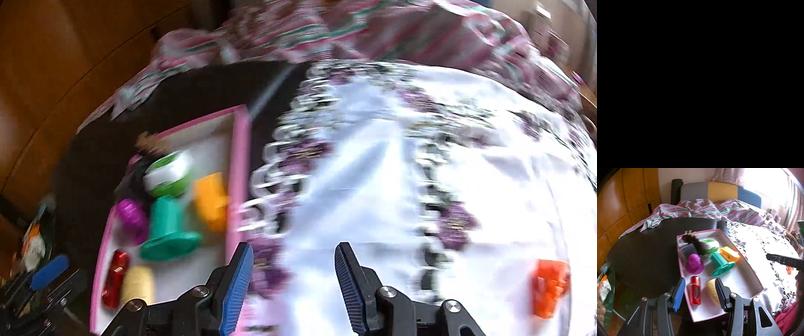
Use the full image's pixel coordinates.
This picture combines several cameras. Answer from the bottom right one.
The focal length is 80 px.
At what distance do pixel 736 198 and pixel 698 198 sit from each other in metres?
0.496

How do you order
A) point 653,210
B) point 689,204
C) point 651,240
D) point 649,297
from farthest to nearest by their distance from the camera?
point 689,204 → point 653,210 → point 651,240 → point 649,297

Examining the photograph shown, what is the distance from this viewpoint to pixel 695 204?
0.685m

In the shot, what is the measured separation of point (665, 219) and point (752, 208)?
2.593 feet

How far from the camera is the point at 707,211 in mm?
618

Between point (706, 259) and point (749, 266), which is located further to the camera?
point (706, 259)

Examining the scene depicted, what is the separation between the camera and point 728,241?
0.287m

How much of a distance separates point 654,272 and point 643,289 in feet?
0.231

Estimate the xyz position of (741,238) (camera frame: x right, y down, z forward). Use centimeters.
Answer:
(20.5, -10.0, 34.8)

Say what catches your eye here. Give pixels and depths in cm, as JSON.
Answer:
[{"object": "red bottle", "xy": [695, 290], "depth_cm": 16.9}, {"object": "shallow pink-rimmed white cardboard box", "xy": [741, 281], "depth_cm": 19.9}, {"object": "teal spool", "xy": [720, 265], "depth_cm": 19.8}]

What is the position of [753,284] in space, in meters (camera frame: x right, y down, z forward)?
(0.156, 0.075, 0.186)

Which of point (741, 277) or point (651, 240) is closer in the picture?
point (741, 277)

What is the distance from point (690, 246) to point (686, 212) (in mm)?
482

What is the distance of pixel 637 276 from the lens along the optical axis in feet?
0.712

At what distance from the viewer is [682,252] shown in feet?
0.748

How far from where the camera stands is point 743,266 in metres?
0.225

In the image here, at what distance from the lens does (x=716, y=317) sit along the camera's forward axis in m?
0.144

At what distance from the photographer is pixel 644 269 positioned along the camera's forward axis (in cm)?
23.9
